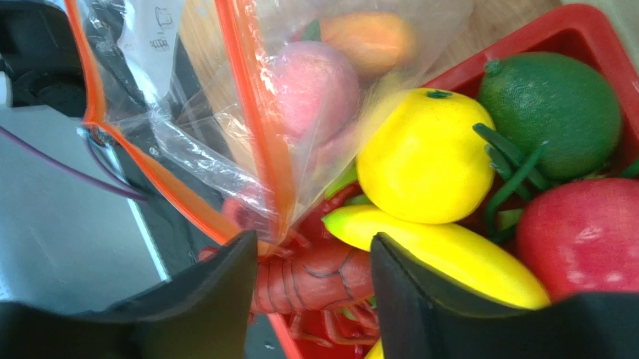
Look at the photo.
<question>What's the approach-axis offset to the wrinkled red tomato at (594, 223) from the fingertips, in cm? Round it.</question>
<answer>About 2 centimeters</answer>
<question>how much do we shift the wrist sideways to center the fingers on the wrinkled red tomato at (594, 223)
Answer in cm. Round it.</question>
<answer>Right 14 centimeters</answer>
